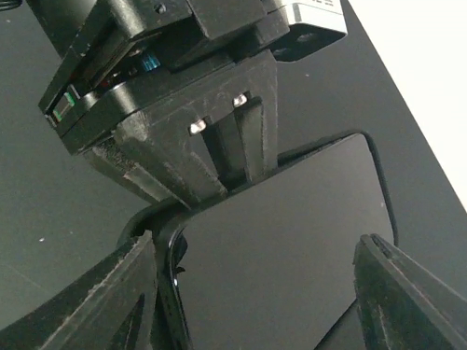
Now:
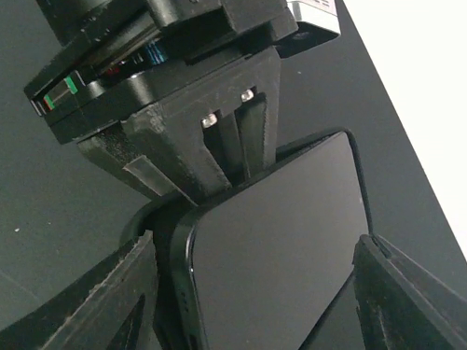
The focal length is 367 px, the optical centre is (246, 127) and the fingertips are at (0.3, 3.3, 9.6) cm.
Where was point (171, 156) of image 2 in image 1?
[159, 163]
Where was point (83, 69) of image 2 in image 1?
[79, 83]
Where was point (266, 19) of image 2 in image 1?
[243, 23]
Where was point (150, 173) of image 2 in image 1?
[147, 180]
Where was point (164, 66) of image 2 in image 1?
[147, 76]
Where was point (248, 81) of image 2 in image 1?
[240, 86]
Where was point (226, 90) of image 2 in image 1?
[214, 96]
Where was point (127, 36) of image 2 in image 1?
[110, 49]
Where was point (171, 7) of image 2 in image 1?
[136, 18]
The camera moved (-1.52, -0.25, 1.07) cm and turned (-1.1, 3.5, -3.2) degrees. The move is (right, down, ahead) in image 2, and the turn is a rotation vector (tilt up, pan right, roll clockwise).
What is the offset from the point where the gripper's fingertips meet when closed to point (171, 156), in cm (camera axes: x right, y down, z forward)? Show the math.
In image 1: (159, 163)
Lens distortion: small
Corrected for the turn = (159, 163) rotated by (1.1, -3.5, 3.2) degrees = (133, 151)
Parallax in x = 133 - 171 = -38 px
Pixels from centre = 133 - 246 = -113 px
Depth = (focal length · move right - pixels from centre · move ahead) / parallax = (367 · (-1.52) - (-113) · 1.07) / (-38) = (-557.84 - (-120.91)) / (-38) = -436.93 / (-38) = 11.5 cm
Right of the camera = (x - centre x) · depth / focal length = (171 - 246) · 11.5 / 367 = -2.4 cm
Down from the camera = (y - centre y) · depth / focal length = (156 - 127) · 11.5 / 367 = 0.9 cm
From the fingertips = (right, down, depth) - fingertips = (-2.4, 0.9, 11.5) - (0.3, 3.3, 9.6) = (-2.7, -2.4, 1.9) cm
Is that point where the fingertips would close? no
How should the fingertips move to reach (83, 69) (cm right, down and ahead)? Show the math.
In image 1: (79, 83)
Lens distortion: small
Corrected for the turn = (79, 83) rotated by (1.1, -3.5, 3.2) degrees = (54, 64)
Parallax in x = 54 - 83 = -29 px
Pixels from centre = 54 - 246 = -192 px
Depth = (focal length · move right - pixels from centre · move ahead) / parallax = (367 · (-1.52) - (-192) · 1.07) / (-29) = (-557.84 - (-205.44)) / (-29) = -352.4 / (-29) = 12.2 cm
Right of the camera = (x - centre x) · depth / focal length = (83 - 246) · 12.2 / 367 = -5.4 cm
Down from the camera = (y - centre y) · depth / focal length = (69 - 127) · 12.2 / 367 = -1.9 cm
From the fingertips = (right, down, depth) - fingertips = (-5.4, -1.9, 12.2) - (0.3, 3.3, 9.6) = (-5.7, -5.2, 2.6) cm
Is that point where the fingertips would close? no
